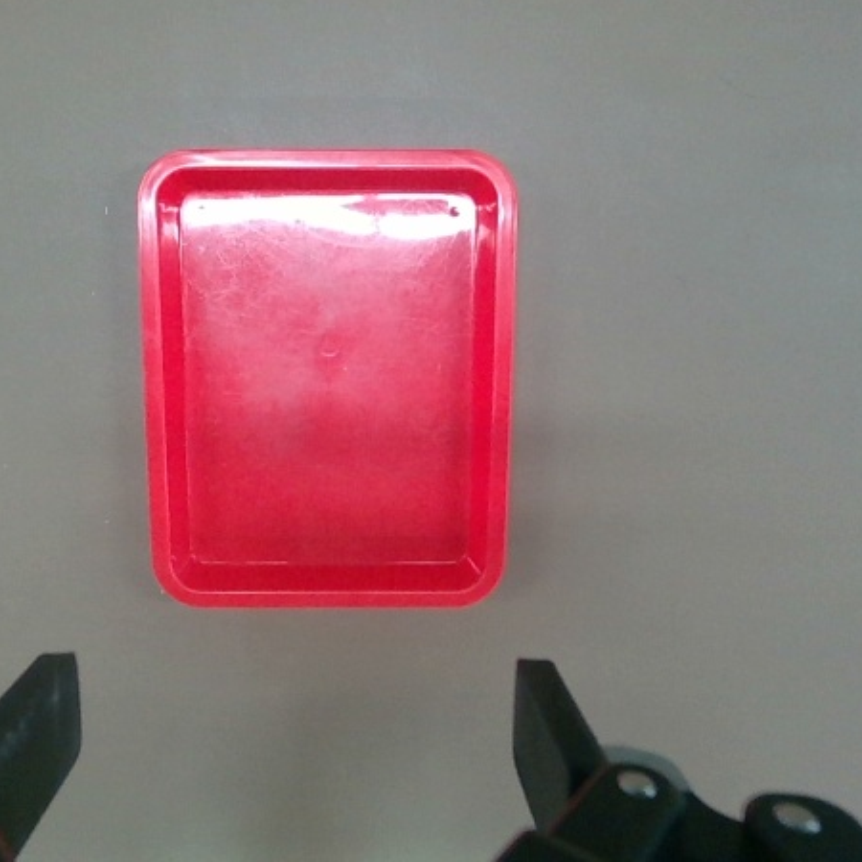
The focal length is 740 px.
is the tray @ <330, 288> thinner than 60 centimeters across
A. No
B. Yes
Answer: B
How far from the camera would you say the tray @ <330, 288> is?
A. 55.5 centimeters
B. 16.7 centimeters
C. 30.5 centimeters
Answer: A
